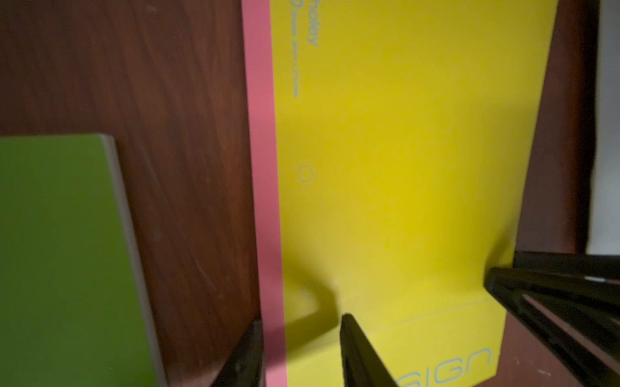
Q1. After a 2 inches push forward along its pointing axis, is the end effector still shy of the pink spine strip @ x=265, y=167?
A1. nope

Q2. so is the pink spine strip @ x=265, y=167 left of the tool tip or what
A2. yep

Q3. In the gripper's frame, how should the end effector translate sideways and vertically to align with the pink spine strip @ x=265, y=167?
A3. left: 0.6 inches, then up: 2.3 inches

